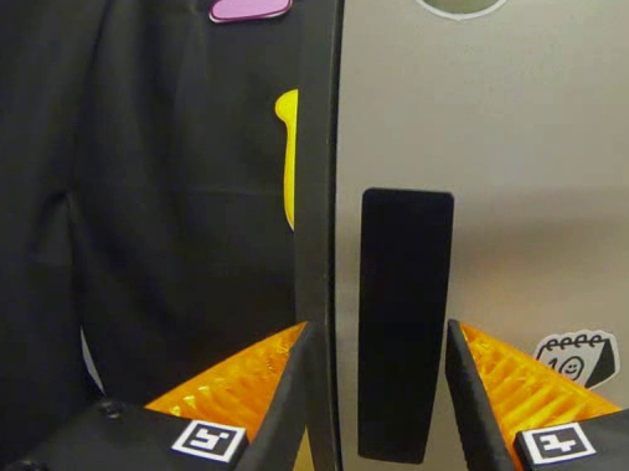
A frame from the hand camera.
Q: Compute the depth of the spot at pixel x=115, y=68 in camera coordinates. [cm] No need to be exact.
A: Around 70 cm
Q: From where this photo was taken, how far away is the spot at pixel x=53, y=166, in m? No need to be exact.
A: Around 0.77 m
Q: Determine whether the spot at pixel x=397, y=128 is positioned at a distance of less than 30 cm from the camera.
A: Yes
